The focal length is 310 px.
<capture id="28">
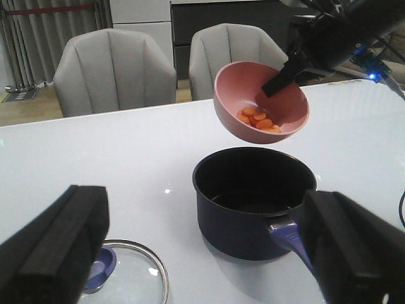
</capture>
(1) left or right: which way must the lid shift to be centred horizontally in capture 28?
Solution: Right.
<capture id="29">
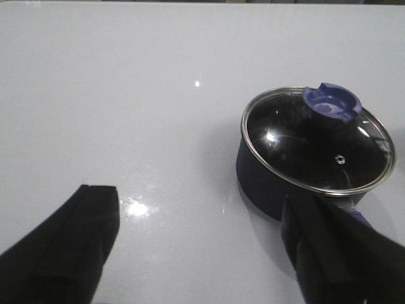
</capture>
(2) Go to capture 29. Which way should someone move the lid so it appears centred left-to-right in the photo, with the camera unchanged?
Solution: Left.
